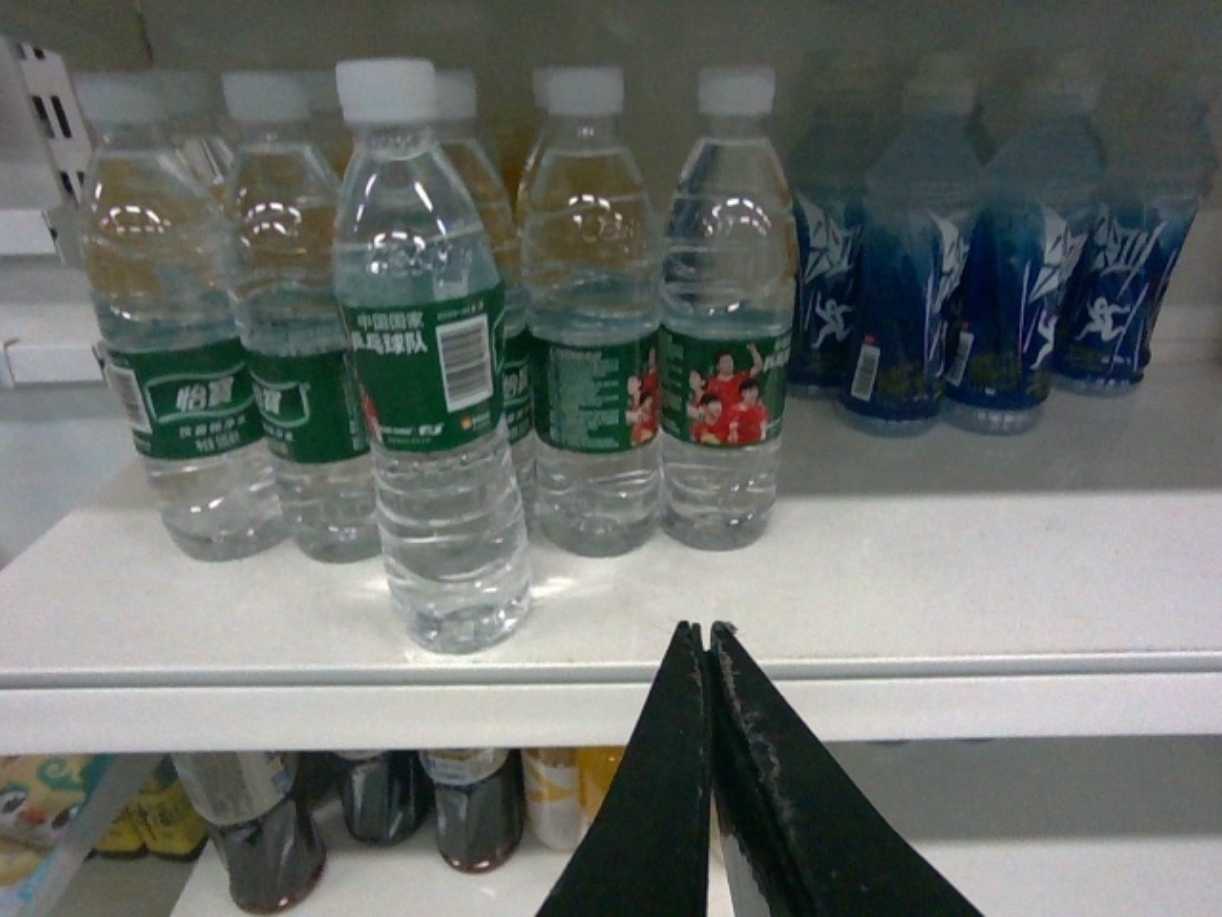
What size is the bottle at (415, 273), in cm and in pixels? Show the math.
Physical span ~ 22.6 cm
Edges: (378, 60), (482, 647)
Apparent span = sqrt((482 - 378)**2 + (647 - 60)**2) = 596 px
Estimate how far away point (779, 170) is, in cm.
33.2
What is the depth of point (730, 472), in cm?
37.5
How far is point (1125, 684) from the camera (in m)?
0.33
